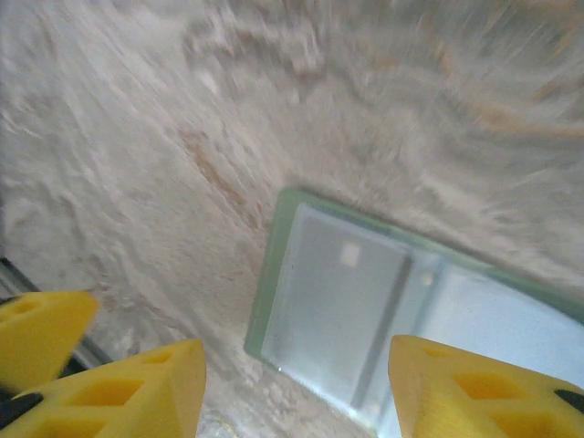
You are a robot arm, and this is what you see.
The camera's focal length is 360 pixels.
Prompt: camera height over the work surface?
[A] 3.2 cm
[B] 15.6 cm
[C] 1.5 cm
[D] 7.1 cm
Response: [B] 15.6 cm

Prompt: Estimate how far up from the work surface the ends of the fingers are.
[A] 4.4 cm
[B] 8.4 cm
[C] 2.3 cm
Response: [B] 8.4 cm

